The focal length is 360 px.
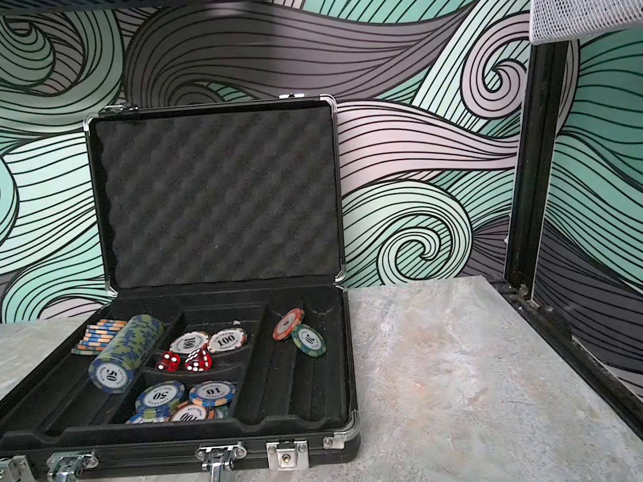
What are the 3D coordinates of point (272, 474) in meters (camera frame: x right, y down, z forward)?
(-0.033, 0.147, 0.240)

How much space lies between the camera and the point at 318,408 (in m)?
0.276

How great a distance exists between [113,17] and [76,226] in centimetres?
24.9

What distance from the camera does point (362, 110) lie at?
0.467 m

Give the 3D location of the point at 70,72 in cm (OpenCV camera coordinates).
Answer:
(-29.5, -18.5, 42.3)

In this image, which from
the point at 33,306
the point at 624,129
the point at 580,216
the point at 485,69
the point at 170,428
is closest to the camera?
the point at 170,428

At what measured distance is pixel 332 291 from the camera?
0.399 metres

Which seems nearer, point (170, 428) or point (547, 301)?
point (170, 428)

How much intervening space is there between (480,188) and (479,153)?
0.047m

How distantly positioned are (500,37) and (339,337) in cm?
39.8

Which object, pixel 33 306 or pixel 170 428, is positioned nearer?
pixel 170 428

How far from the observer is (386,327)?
356mm

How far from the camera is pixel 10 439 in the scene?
0.254 meters

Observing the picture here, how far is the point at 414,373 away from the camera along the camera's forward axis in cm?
30.7

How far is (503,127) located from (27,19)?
593 millimetres

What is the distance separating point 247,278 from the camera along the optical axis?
0.433 metres

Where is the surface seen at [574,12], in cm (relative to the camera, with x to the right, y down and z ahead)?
(23.4, -19.7, 32.6)

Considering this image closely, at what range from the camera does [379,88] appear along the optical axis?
1.512 ft

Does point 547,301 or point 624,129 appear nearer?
point 624,129

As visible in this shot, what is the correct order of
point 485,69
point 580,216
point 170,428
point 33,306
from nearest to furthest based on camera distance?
point 170,428, point 580,216, point 485,69, point 33,306

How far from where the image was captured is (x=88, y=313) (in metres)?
0.526

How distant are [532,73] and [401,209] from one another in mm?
220

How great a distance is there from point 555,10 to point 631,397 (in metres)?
0.340
